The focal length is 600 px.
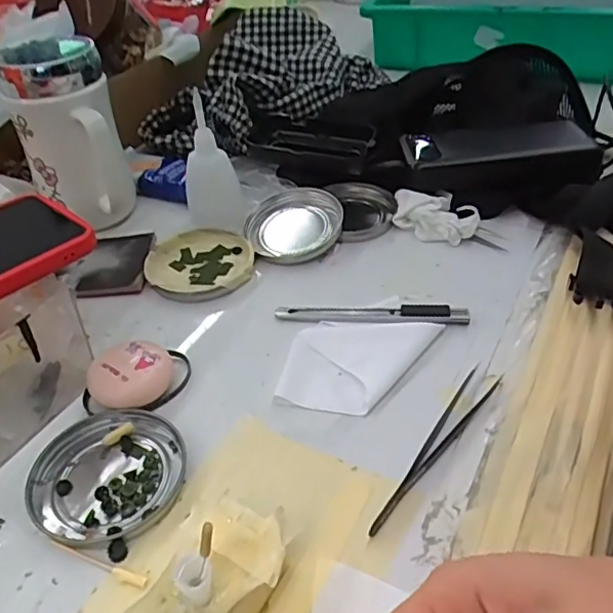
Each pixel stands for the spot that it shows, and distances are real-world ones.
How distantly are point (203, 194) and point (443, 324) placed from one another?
22.1cm

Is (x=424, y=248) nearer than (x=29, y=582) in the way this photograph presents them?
No

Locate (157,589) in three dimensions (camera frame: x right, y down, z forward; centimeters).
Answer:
(-5.9, 11.3, 23.8)

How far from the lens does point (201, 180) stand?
1.563 feet

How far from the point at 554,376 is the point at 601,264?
9.7 cm

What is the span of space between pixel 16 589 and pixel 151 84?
0.491m

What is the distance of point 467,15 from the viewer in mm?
679

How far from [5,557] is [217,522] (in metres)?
0.113

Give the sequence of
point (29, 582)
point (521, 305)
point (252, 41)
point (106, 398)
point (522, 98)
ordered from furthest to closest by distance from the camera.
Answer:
1. point (252, 41)
2. point (522, 98)
3. point (521, 305)
4. point (106, 398)
5. point (29, 582)

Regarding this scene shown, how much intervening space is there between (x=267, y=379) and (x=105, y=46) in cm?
41.9

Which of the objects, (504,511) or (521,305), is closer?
(504,511)

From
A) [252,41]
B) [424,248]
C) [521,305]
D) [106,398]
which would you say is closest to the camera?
[106,398]

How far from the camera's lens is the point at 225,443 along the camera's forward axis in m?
0.332

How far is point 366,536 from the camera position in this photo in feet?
0.922

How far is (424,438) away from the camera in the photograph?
0.324 meters

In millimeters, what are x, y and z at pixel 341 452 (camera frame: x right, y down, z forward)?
(19, 79, 323)

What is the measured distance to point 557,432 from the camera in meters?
0.318

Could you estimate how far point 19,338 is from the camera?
31.4 cm

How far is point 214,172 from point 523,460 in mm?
308

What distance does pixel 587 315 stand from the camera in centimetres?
37.9

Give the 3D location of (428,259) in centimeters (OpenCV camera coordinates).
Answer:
(9.2, -3.5, 45.1)

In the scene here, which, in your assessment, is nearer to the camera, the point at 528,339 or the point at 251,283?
the point at 528,339

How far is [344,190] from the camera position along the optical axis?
52.1 cm
